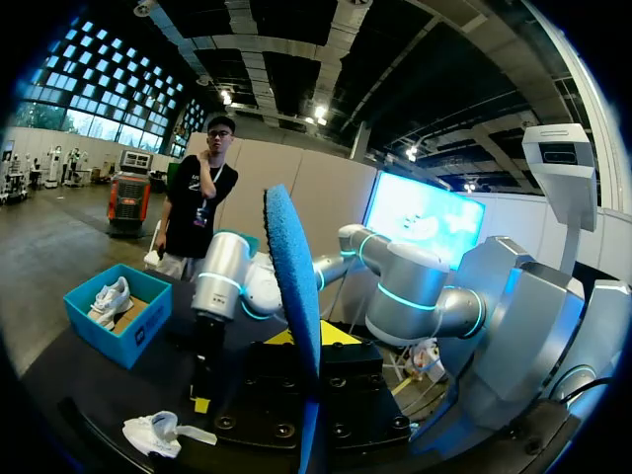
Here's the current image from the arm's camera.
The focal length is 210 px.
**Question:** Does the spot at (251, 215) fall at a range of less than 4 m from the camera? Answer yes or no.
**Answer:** yes

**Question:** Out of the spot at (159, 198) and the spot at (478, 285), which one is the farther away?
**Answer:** the spot at (159, 198)

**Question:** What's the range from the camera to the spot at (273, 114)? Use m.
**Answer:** 5.94 m

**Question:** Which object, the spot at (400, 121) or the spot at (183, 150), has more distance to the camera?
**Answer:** the spot at (183, 150)

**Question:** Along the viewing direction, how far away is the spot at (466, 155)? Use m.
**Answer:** 4.64 m

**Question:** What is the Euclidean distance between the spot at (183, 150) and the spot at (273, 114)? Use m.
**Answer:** 3.39 m

